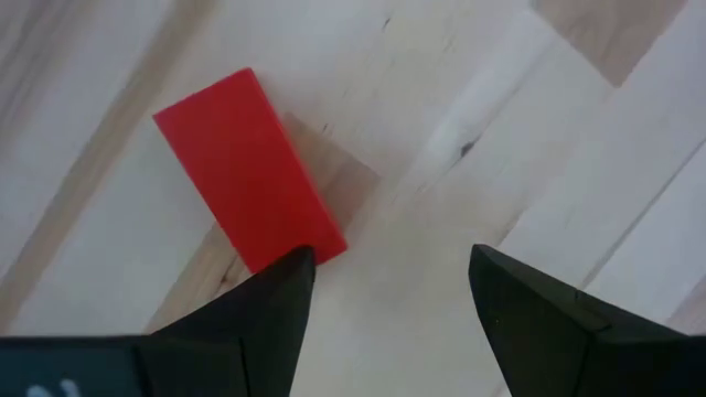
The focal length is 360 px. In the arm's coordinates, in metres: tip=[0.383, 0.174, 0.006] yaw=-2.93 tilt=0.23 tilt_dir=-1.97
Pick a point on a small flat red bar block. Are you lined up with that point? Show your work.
Small flat red bar block: pixel (250, 169)
Where the gripper would land: (388, 256)
Error right in the image ~ -0.040 m
Error up in the image ~ 0.029 m
Image right, in the arm's axes = (cos(yaw), sin(yaw)) = (cos(-2.93), sin(-2.93)) = (-0.978, -0.210)
Image up, in the arm's axes = (-sin(yaw), cos(yaw)) = (0.210, -0.978)
Move = error right * image right + error up * image up = -0.040 * (-0.978, -0.210) + 0.029 * (0.210, -0.978) = (0.045, -0.020) m
Goal = tip + move = (0.383, 0.174) + (0.045, -0.020) = (0.428, 0.154) m
Distance to move = sqrt(0.045**2 + (-0.020)**2) = 0.049 m
Lined up (within 0.02 m)? 0.049 >= 0.02, so no
